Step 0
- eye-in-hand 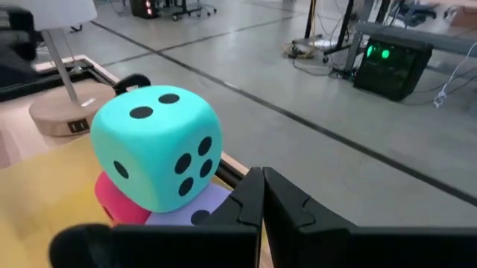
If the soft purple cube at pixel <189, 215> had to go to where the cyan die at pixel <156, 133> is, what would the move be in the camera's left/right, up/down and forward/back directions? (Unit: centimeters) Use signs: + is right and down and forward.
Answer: (-1.4, -6.9, -3.9)
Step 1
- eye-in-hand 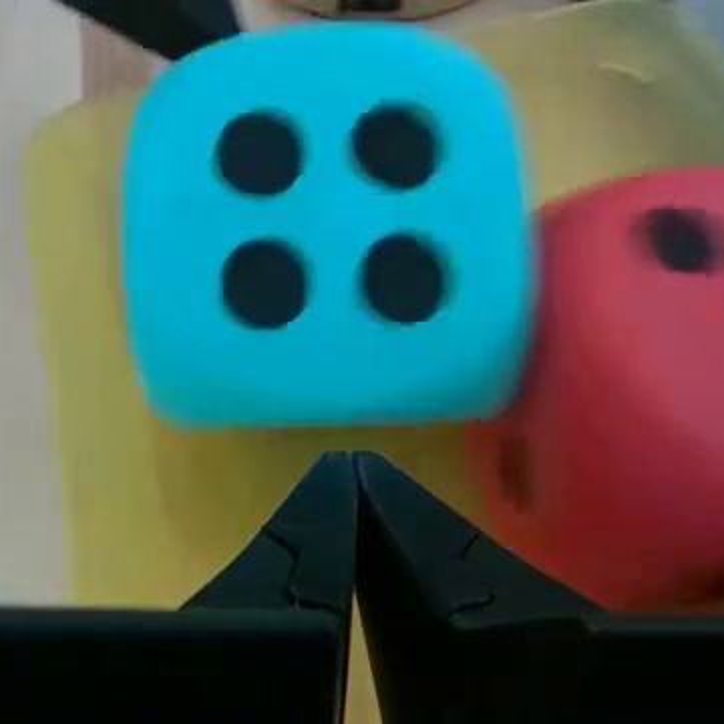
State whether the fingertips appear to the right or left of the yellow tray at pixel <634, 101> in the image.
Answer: left
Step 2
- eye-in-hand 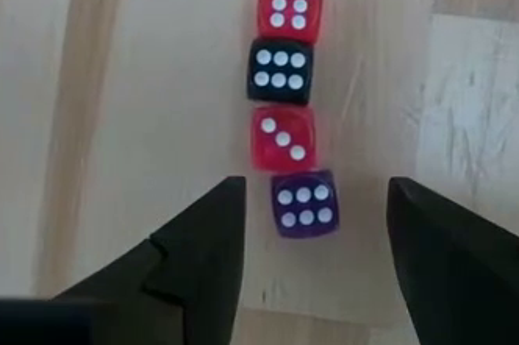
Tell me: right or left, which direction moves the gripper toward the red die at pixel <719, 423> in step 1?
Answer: right
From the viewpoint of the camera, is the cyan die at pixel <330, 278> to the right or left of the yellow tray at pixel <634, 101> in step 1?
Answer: left
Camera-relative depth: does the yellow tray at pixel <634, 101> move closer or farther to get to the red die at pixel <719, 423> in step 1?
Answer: closer
